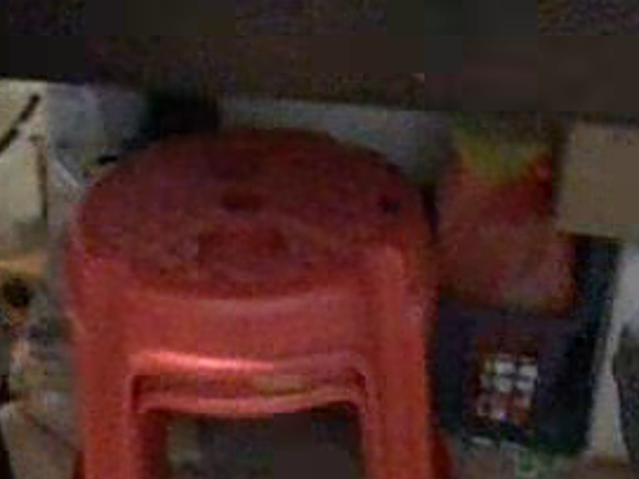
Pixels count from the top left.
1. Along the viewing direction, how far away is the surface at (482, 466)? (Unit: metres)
Roughly 1.144 metres from the viewpoint.
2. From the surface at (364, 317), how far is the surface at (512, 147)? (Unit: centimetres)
My estimate is 40.5 centimetres.
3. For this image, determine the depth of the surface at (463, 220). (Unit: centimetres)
Estimated at 108.1 centimetres.
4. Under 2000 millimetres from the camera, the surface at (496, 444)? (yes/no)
Yes
